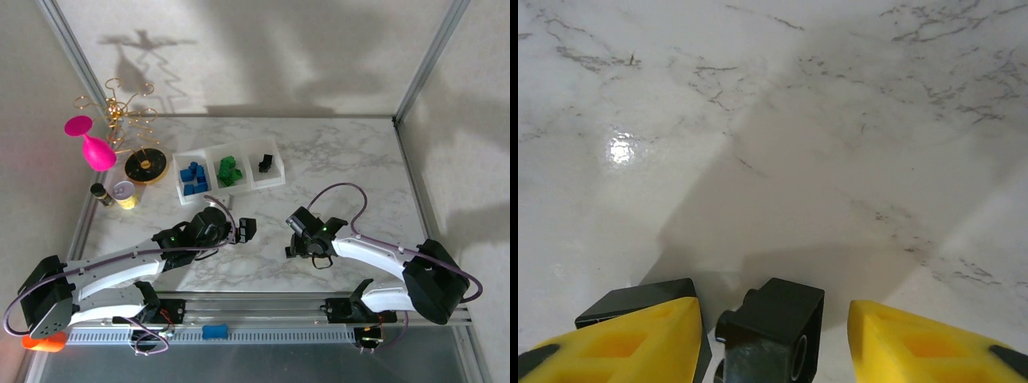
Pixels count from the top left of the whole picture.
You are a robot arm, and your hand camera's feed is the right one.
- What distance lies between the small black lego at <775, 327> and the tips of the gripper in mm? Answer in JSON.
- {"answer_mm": 16}
